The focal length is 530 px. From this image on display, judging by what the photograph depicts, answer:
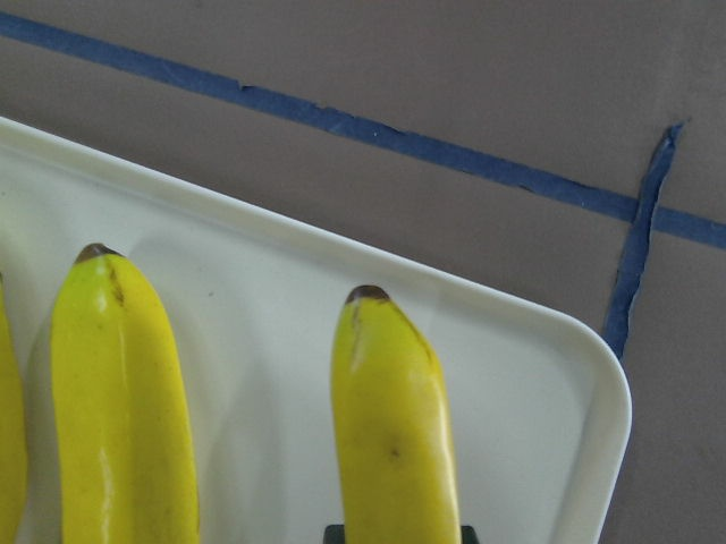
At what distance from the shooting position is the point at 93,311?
166 millimetres

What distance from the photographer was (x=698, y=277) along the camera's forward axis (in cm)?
19.9

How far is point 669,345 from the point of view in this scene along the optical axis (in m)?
0.196

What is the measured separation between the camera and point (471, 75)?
0.210 meters

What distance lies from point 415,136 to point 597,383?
113 mm

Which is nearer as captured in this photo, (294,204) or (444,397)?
(444,397)

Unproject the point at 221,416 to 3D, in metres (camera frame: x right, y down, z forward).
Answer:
(-0.051, 0.051, 0.192)

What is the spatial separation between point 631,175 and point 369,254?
107mm

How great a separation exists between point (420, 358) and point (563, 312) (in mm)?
84

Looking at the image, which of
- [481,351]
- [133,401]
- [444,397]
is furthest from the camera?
[481,351]

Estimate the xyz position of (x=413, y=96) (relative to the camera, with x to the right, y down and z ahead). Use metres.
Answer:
(0.020, -0.070, 0.209)

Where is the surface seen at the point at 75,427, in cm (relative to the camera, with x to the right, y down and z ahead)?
(-8.8, 4.7, 16.1)

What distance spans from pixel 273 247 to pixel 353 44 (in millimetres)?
88

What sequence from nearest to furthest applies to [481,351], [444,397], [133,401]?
[444,397] < [133,401] < [481,351]

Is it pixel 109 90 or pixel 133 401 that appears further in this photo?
pixel 109 90

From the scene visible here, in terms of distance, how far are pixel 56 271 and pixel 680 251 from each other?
0.237m

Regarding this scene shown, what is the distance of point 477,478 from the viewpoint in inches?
7.35

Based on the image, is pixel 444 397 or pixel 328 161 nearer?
pixel 444 397

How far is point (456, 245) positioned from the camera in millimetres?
201

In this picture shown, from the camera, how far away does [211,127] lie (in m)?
0.207

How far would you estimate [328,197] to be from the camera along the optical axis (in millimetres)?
203

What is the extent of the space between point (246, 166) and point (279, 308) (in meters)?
0.058

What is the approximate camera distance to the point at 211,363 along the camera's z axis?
194mm
